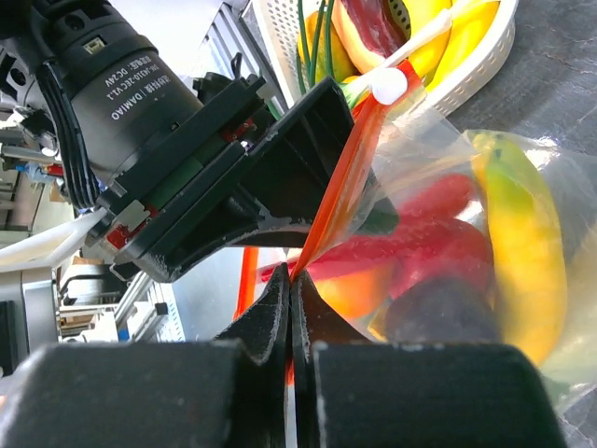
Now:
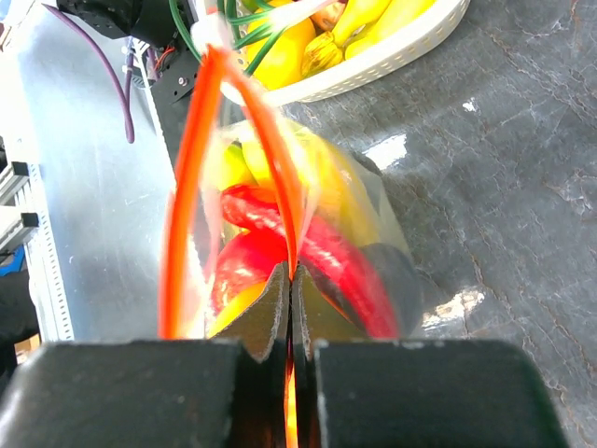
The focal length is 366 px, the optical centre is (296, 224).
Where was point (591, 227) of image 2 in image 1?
out of view
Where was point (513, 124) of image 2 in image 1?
[591, 118]
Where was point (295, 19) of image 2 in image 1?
[364, 88]
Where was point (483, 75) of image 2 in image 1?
[547, 86]
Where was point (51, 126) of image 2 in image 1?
hidden
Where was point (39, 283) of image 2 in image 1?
hidden
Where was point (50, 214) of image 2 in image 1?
[177, 302]
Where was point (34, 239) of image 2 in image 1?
[164, 326]
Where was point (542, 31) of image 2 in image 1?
[593, 35]
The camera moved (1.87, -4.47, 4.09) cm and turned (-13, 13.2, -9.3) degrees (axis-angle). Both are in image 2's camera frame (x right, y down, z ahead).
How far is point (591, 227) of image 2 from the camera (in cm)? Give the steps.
In image 1: out of view, so can't triangulate
Depth by eye ≈ 25.6 cm
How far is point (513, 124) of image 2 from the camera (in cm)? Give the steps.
In image 1: (591, 118)
Lens distortion: small
Without the rotation = (591, 118) rotated by (13, -13.2, 9.3) degrees = (505, 85)
Disparity in y = 85 - 124 = -39 px
Pixels from centre = 85 - 224 = -139 px
Depth = (focal length × move down - pixels from centre × move ahead) / disparity = (366 × (-4.47) - (-139) × 4.09) / (-39) = (-1636.02 - (-568.51)) / (-39) = -1067.51 / (-39) = 27.4 cm
